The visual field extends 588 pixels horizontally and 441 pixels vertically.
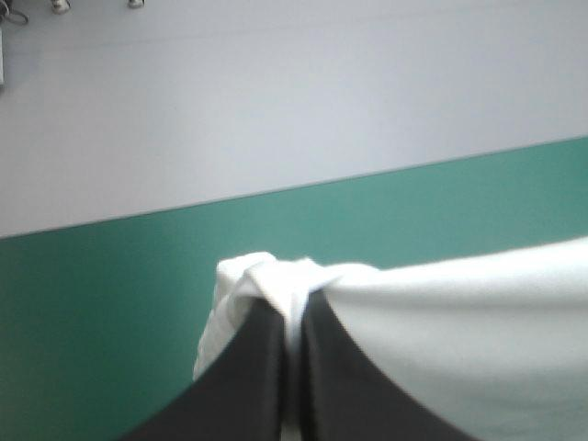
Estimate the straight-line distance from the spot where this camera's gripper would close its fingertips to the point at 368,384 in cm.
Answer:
4.8

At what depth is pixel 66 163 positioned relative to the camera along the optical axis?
4.333 ft

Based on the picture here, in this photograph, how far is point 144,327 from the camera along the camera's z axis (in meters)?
0.495

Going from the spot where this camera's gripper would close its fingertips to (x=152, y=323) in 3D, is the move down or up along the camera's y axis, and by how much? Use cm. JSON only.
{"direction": "down", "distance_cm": 10.6}

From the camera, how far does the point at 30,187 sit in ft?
4.144

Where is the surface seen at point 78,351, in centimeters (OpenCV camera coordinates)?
(-21.9, 15.9, 47.5)

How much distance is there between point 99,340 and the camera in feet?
1.587

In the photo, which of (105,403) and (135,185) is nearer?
(105,403)

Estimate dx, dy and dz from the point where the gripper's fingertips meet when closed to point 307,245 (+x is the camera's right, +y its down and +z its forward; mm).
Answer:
(20, 29, 450)

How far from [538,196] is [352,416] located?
663mm

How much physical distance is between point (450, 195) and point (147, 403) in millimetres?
454

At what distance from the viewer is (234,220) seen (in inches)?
23.20

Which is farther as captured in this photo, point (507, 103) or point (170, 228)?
point (507, 103)

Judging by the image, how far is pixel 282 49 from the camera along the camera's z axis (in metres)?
1.566

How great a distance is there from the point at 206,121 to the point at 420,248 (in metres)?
0.994

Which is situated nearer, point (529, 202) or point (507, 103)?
point (529, 202)

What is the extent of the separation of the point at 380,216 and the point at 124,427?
1.239 feet

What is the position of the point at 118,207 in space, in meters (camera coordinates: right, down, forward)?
(-0.463, 0.025, 1.227)

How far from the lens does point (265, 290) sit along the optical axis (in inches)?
4.33

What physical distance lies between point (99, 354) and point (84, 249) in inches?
5.40

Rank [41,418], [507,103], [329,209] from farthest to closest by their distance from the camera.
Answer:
1. [507,103]
2. [329,209]
3. [41,418]

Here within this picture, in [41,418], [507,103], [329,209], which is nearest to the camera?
[41,418]

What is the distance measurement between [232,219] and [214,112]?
92.2 centimetres

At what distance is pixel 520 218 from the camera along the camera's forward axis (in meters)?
0.611

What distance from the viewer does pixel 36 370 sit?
0.461 meters

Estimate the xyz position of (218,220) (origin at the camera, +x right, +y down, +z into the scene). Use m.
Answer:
(-0.093, 0.030, 0.587)

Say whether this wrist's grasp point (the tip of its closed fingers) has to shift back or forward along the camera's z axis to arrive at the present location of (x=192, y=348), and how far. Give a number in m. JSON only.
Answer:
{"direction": "forward", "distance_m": 0.362}
